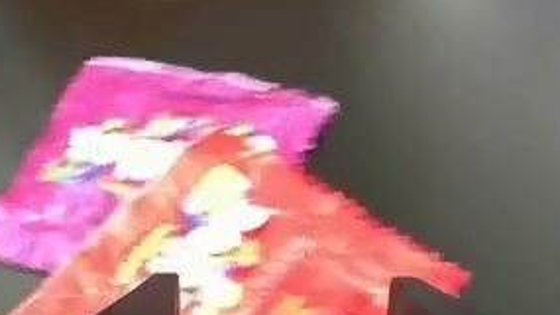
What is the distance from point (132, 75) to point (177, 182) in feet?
0.173

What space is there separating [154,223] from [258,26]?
0.085 meters

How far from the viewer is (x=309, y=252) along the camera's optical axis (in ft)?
0.477

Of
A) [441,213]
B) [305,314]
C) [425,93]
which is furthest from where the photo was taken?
[425,93]

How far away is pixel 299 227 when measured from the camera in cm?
14.9

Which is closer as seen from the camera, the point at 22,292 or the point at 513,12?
the point at 22,292

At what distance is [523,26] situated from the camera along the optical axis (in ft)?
0.659

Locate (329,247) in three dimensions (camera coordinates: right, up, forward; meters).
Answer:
(0.011, -0.021, 0.146)

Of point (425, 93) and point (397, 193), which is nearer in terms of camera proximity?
point (397, 193)

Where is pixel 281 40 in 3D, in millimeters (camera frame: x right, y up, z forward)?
(0, 37, 206)

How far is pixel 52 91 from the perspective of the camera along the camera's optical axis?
200mm

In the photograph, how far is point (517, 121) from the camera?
7.04 inches

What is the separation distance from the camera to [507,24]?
7.94 inches

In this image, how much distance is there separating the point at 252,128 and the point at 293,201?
0.030 meters

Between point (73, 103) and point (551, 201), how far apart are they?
0.137m

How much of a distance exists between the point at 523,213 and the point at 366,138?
0.146 ft

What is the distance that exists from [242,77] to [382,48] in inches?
1.72

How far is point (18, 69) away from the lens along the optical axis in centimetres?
20.7

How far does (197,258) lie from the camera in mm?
147

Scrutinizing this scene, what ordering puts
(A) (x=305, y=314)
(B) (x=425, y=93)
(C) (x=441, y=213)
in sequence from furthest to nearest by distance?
(B) (x=425, y=93), (C) (x=441, y=213), (A) (x=305, y=314)

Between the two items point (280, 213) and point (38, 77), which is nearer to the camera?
point (280, 213)

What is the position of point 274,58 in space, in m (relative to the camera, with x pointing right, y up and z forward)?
(-0.002, 0.031, 0.201)

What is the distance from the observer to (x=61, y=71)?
20.5 centimetres
